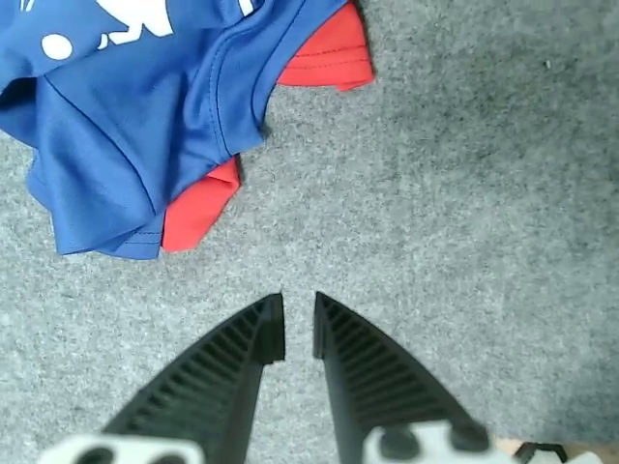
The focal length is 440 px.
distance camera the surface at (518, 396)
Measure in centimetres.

Roughly 23.1 centimetres.

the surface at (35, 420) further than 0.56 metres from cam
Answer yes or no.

no

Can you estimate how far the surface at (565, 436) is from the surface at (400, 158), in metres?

approx 0.169 metres

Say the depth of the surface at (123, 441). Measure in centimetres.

That's 7.6 centimetres.

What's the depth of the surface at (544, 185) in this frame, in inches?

The depth is 8.5 inches.

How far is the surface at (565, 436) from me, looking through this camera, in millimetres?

That's 227 millimetres.

